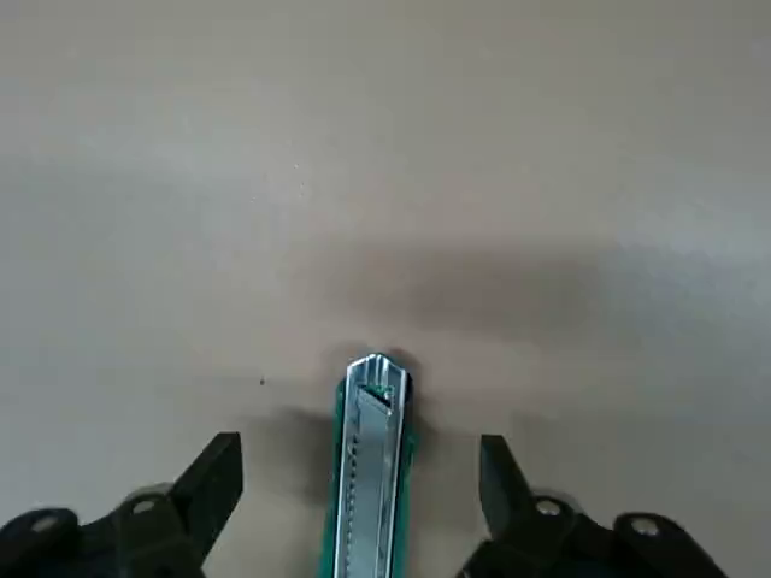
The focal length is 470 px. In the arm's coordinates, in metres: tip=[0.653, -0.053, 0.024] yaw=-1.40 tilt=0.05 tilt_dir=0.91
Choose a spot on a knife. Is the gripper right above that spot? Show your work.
Knife: at (376, 464)
Going straight down, the gripper lands at: (365, 437)
Gap right in the image ~ 0.004 m
Gap up in the image ~ -0.011 m
Image right, in the arm's axes = (cos(yaw), sin(yaw)) = (cos(-1.40), sin(-1.40)) = (0.170, -0.985)
Image up, in the arm's axes = (-sin(yaw), cos(yaw)) = (0.985, 0.170)
Move = gap right * image right + gap up * image up = 0.004 * (0.170, -0.985) + (-0.011) * (0.985, 0.170) = (-0.010, -0.006) m
Goal = tip + move = (0.653, -0.053) + (-0.010, -0.006) = (0.643, -0.059) m
Length of the move = sqrt((-0.010)**2 + (-0.006)**2) = 0.012 m
Lined up (within 0.02 m)? 0.012 < 0.02, so yes
